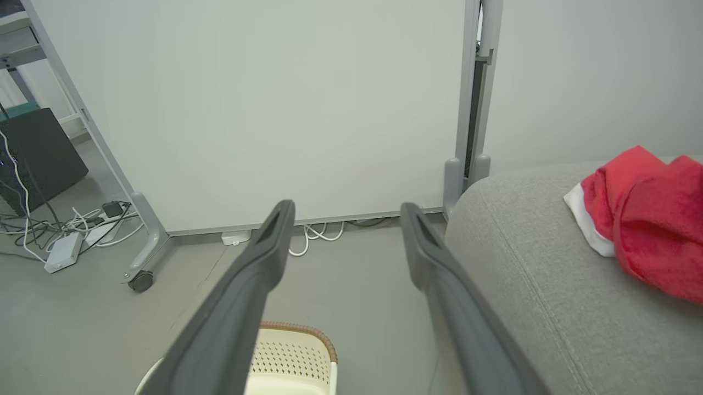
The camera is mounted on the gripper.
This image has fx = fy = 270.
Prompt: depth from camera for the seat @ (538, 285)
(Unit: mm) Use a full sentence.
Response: From the viewpoint of this photo, the seat @ (538, 285) is 263 millimetres away.

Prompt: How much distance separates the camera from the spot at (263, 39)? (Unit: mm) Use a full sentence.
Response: Along the camera's viewing axis, the spot at (263, 39) is 587 millimetres out.

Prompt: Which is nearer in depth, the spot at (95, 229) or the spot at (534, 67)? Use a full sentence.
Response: Out of the spot at (95, 229) and the spot at (534, 67), closest to the camera is the spot at (534, 67).

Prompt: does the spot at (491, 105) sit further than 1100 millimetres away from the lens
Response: no

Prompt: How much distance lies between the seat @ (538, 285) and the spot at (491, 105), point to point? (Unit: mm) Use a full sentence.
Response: The seat @ (538, 285) and the spot at (491, 105) are 521 millimetres apart.

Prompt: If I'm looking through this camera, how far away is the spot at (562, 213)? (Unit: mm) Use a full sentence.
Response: The z-distance from the camera to the spot at (562, 213) is 317 millimetres.

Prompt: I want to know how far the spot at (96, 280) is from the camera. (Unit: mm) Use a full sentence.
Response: The distance between the lens and the spot at (96, 280) is 859 millimetres.

